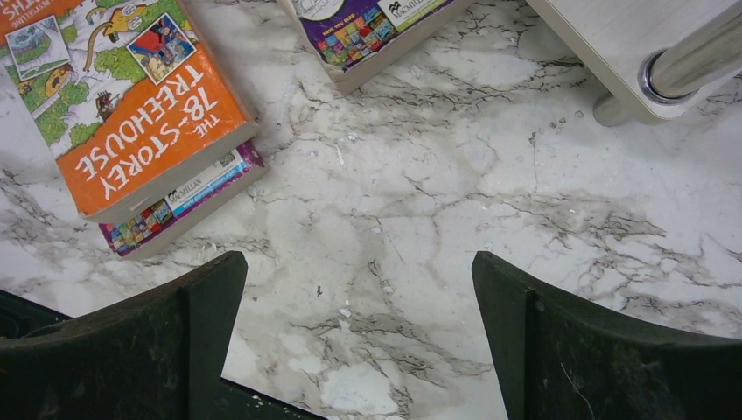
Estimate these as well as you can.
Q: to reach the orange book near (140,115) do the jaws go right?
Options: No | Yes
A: No
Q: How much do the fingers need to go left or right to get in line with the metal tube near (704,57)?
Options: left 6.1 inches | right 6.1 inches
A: right 6.1 inches
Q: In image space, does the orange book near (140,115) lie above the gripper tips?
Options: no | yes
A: yes
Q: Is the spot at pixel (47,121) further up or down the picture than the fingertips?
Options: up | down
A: up
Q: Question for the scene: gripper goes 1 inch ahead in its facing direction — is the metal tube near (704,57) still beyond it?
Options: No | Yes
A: Yes
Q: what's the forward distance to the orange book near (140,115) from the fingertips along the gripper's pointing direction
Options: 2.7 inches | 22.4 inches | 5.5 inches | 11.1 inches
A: 5.5 inches
